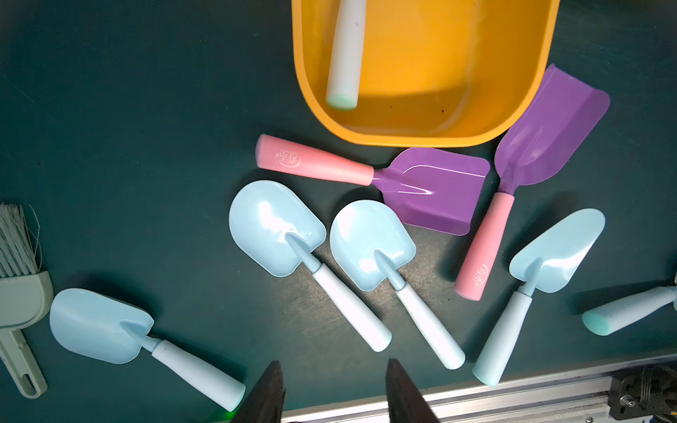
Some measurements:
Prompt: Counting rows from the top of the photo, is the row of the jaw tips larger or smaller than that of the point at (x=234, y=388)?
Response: smaller

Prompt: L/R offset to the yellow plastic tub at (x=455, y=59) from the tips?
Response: 10.5 centimetres right

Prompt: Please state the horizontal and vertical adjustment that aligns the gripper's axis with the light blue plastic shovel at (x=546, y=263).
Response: 23.1 centimetres right and 6.6 centimetres down

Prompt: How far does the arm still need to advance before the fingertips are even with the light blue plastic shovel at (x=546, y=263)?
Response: 14.8 centimetres

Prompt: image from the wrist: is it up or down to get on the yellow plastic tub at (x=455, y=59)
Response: up

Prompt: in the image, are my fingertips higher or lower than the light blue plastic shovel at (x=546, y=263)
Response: lower

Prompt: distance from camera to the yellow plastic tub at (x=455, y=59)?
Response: 20.8 centimetres

